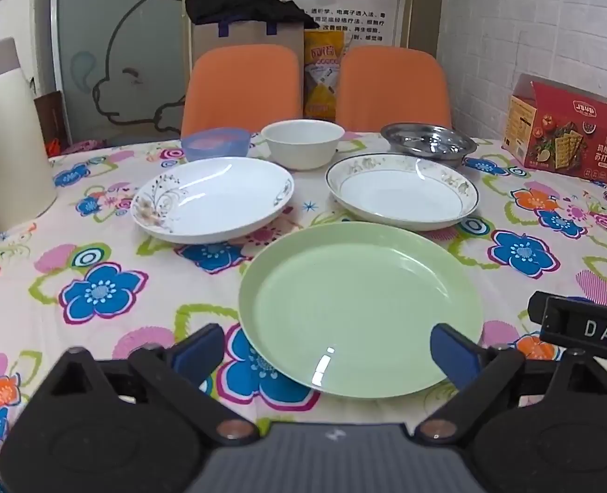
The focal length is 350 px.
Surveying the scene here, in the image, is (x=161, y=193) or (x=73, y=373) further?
(x=161, y=193)

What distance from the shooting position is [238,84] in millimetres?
950

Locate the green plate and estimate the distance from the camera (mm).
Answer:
(360, 308), 265 mm

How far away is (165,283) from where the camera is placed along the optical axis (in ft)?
0.949

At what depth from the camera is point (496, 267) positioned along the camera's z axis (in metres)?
0.299

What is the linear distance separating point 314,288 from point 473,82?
1147 millimetres

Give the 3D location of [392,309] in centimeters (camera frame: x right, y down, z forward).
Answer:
(6.9, 5.0, 26.2)

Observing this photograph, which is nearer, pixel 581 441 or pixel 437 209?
pixel 581 441

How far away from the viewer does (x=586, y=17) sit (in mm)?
455

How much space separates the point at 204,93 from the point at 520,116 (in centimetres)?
86.2

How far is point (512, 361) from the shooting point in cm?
8.0

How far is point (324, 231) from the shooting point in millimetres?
325

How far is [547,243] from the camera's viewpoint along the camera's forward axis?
330 millimetres

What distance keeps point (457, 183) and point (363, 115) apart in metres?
0.679

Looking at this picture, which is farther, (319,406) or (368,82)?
(368,82)

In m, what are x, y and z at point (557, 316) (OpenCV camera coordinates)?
(0.101, 0.029, 0.110)

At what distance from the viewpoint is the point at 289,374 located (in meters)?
0.201

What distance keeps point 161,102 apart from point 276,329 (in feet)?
5.129
